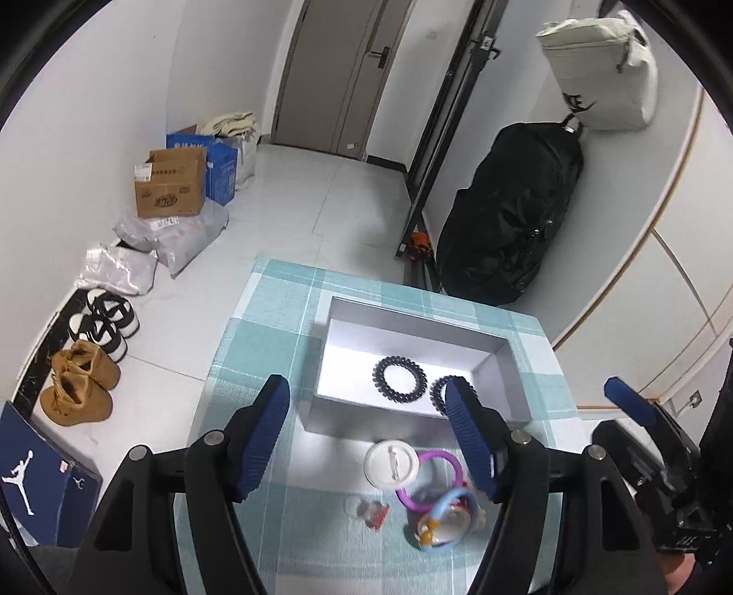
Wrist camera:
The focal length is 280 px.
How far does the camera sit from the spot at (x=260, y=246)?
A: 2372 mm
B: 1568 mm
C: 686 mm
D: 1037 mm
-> D
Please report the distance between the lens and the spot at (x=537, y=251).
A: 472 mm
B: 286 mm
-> A
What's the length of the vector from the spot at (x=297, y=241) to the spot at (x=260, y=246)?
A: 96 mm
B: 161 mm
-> B
